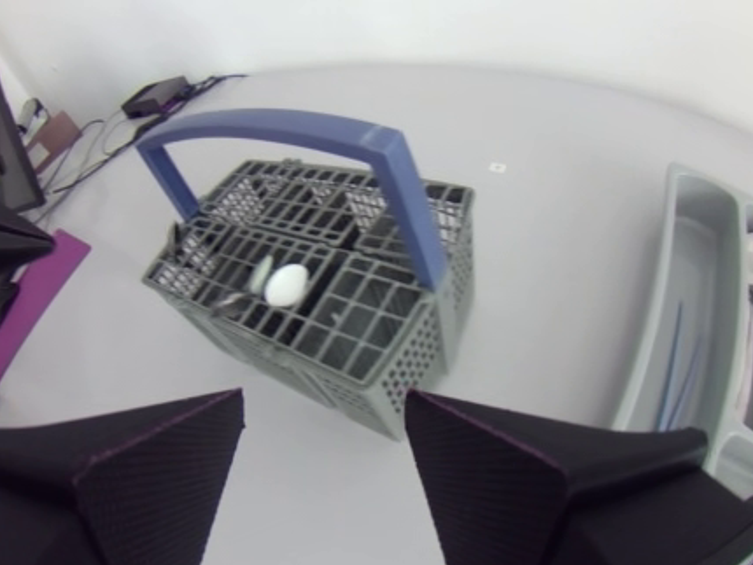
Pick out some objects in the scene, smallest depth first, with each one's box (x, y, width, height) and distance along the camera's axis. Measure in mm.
1. white spoon: [264, 264, 46, 44], 218 mm
2. gray dishwasher cutlery basket: [138, 110, 335, 329], 224 mm
3. black power adapter: [121, 75, 68, 44], 893 mm

